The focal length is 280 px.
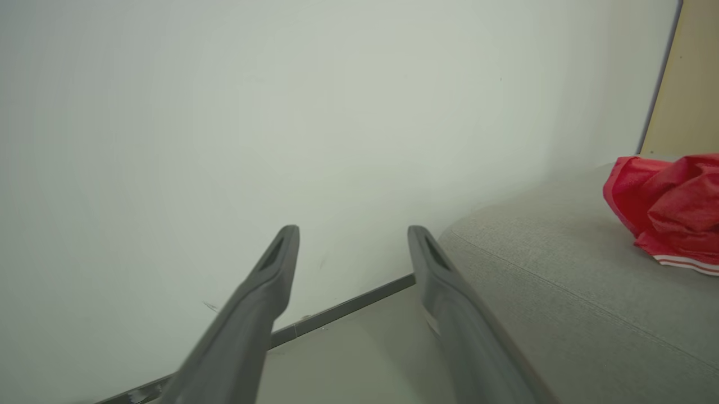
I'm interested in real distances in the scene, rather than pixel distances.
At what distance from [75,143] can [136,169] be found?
9.0 cm

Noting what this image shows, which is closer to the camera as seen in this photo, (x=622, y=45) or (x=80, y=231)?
(x=80, y=231)

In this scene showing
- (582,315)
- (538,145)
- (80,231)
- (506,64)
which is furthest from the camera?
(538,145)

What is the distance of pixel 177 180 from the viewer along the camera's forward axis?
0.50 m

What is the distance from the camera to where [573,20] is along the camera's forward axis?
0.92 metres

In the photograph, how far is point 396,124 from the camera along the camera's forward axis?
0.70 m

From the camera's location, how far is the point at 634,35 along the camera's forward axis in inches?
46.62

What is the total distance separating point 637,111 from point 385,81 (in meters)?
1.73

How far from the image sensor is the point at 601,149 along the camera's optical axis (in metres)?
1.35

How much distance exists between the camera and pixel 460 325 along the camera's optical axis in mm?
62

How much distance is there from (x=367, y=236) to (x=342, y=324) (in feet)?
0.84

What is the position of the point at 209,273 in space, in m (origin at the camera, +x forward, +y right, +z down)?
(0.581, -0.315, 0.168)

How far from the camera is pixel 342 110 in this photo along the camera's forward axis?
620mm

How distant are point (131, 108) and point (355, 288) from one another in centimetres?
66.1

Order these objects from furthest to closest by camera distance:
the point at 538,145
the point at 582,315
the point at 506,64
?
the point at 538,145 > the point at 506,64 > the point at 582,315

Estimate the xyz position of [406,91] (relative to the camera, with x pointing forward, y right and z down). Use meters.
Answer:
(0.685, 0.123, -0.258)

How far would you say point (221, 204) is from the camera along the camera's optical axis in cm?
55.3

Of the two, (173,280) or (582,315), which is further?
(173,280)

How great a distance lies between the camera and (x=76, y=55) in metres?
0.39

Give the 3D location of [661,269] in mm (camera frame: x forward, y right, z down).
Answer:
(338, 402, 99)

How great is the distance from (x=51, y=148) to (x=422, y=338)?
840 mm

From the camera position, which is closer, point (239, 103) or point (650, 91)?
point (239, 103)

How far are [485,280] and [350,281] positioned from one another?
41.6 centimetres
